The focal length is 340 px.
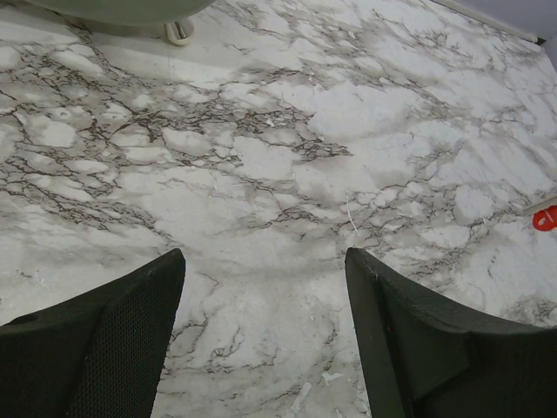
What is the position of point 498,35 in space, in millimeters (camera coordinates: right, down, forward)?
(402, -331, 626)

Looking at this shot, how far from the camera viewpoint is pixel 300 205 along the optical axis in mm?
302

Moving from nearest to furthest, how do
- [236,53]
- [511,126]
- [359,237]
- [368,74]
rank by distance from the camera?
[359,237] < [236,53] < [368,74] < [511,126]

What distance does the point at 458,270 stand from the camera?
35.2cm

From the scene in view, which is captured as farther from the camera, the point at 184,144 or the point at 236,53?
the point at 236,53

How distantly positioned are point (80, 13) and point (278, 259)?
0.241m

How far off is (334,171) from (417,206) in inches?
4.06

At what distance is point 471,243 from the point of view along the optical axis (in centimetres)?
37.6

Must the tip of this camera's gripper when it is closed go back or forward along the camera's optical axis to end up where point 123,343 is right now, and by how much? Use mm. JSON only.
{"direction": "back", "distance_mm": 60}

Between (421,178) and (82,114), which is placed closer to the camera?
(82,114)

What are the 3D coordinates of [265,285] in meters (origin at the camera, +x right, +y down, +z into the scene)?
(-0.012, 0.055, 0.262)

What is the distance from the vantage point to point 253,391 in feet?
0.755

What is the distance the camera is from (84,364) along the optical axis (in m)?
0.072

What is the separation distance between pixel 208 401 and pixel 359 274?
0.152 m

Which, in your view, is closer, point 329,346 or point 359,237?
point 329,346

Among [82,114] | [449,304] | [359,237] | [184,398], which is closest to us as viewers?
[449,304]

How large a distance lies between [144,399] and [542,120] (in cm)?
70.0

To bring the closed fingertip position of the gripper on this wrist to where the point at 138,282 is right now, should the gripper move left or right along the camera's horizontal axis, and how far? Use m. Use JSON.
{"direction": "left", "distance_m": 0.035}

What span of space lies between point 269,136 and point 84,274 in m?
0.188

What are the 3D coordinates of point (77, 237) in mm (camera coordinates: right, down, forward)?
(-133, 15, 221)

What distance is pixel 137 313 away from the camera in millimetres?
99

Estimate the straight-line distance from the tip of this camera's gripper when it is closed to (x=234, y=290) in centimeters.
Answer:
11.1

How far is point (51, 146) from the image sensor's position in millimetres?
235

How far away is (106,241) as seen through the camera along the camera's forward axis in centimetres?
22.7

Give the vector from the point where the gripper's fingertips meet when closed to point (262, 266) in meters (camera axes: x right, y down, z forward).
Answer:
(-0.008, 0.022, 0.117)

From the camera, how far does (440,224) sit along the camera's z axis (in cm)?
36.8

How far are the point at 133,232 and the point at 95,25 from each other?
0.186 meters
